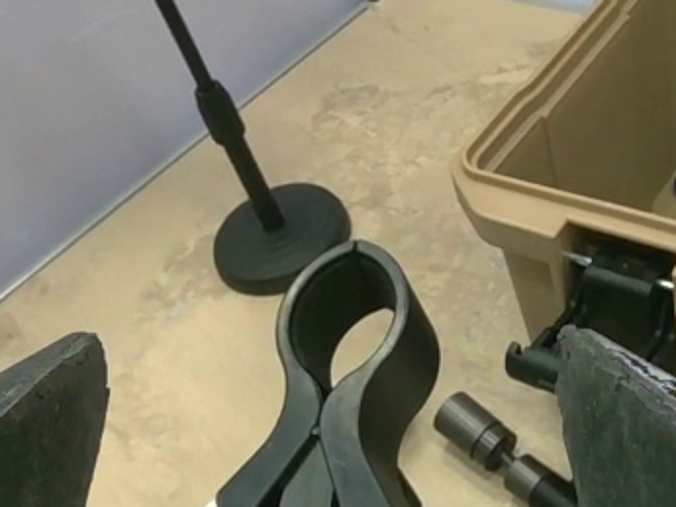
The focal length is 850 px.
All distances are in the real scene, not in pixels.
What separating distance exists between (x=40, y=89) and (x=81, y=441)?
2.217 feet

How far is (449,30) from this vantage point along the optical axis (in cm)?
81.7

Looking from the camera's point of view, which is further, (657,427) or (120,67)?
(120,67)

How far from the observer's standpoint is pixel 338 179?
27.85 inches

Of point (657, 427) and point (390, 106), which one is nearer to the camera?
point (657, 427)

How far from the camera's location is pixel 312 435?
0.244m

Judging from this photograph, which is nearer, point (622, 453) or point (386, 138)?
point (622, 453)

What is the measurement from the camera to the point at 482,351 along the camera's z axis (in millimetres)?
540

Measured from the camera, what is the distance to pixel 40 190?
785 millimetres

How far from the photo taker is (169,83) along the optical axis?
838 millimetres

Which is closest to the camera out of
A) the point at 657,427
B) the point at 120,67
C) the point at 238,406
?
the point at 657,427

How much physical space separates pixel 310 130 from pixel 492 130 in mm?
371

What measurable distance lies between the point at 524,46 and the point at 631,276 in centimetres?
46.2

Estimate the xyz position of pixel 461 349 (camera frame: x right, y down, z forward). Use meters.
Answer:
(0.079, 0.061, 0.547)

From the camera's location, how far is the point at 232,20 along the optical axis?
86.1cm

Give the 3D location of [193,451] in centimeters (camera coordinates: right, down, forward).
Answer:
(-9.4, 12.8, 55.2)

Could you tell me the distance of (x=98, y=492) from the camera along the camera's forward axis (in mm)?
549

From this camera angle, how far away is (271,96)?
32.50 inches

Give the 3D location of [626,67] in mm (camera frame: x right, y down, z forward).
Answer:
(163, -106, 481)

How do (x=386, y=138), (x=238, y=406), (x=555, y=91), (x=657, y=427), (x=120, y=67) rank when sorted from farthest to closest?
(x=120, y=67), (x=386, y=138), (x=238, y=406), (x=555, y=91), (x=657, y=427)

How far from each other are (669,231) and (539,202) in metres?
0.056

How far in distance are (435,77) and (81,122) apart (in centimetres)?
33.0

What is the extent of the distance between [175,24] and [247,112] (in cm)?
29.1
